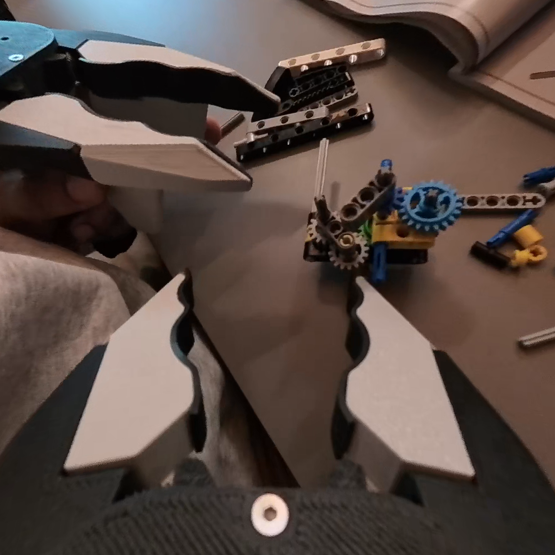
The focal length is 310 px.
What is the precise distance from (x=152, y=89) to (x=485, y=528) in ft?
0.66

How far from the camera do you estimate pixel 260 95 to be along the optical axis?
15.5cm

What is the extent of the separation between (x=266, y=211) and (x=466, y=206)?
0.11 metres

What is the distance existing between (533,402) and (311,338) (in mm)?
92

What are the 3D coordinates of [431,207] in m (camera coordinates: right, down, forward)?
(0.056, -0.025, 0.116)

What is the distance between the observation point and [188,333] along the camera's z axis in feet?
0.34

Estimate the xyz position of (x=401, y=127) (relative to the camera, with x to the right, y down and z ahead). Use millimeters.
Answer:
(71, -85, 187)

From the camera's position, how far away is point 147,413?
0.07 m

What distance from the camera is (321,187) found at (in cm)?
17.8

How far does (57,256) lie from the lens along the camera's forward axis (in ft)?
0.51

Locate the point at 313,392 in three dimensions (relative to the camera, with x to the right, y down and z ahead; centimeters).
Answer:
(1.7, 5.6, 14.6)

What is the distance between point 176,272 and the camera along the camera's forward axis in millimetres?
197

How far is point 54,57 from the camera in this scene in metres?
0.15

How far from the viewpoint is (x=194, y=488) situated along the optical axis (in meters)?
0.05

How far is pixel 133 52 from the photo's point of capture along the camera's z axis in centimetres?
15.7

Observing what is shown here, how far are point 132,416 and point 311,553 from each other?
0.148ft

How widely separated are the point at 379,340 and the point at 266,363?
0.08 m

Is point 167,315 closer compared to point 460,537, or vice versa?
point 460,537

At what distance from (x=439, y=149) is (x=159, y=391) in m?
0.18
